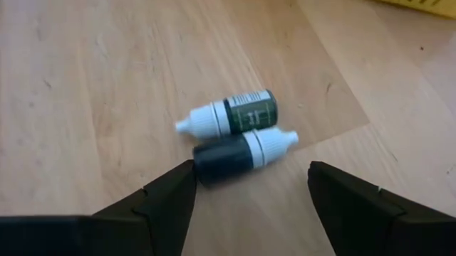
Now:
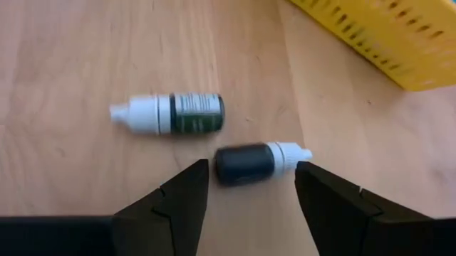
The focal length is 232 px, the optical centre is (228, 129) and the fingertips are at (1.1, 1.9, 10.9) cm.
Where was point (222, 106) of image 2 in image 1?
[274, 100]
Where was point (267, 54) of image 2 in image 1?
[296, 39]
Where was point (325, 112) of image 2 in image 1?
[376, 75]
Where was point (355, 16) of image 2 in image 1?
out of view
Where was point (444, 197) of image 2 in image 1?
out of view
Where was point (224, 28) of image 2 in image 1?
[248, 32]
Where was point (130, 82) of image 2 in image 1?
[184, 107]
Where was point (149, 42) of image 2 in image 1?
[188, 69]
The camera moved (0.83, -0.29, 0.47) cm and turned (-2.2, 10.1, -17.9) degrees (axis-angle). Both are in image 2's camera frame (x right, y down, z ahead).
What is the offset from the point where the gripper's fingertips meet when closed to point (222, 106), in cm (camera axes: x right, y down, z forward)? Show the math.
In image 1: (274, 100)
Lens distortion: small
Without the rotation = (274, 100) rotated by (2.2, -10.1, 17.9) degrees = (241, 101)
Shift in x = 241 - 222 = 19 px
Pixels from centre = 241 - 228 = 13 px
Depth = (focal length * move right - pixels from centre * move ahead) / shift = (232 * 0.83 - 13 * 0.47) / 19 = (192.56 - 6.11) / 19 = 186.45 / 19 = 9.8 cm
Right of the camera = (x - centre x) * depth / focal length = (222 - 228) * 9.8 / 232 = -0.3 cm
Down from the camera = (y - centre y) * depth / focal length = (106 - 129) * 9.8 / 232 = -1.0 cm
From the fingertips = (right, down, depth) - fingertips = (-0.3, -1.0, 9.8) - (1.1, 1.9, 10.9) = (-1.4, -2.9, -1.1) cm
Between the fingers? no
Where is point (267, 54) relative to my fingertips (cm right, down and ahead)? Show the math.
In image 1: (296, 39)
Lens distortion: small
Without the rotation = (296, 39) rotated by (2.2, -10.1, 17.9) degrees = (279, 51)
Shift in x = 279 - 267 = 12 px
Pixels from centre = 279 - 228 = 51 px
Depth = (focal length * move right - pixels from centre * move ahead) / shift = (232 * 0.83 - 51 * 0.47) / 12 = (192.56 - 23.97) / 12 = 168.59 / 12 = 14.0 cm
Right of the camera = (x - centre x) * depth / focal length = (267 - 228) * 14.0 / 232 = 2.4 cm
Down from the camera = (y - centre y) * depth / focal length = (54 - 129) * 14.0 / 232 = -4.5 cm
From the fingertips = (right, down, depth) - fingertips = (2.4, -4.5, 14.0) - (1.1, 1.9, 10.9) = (1.3, -6.4, 3.1) cm
Between the fingers? no
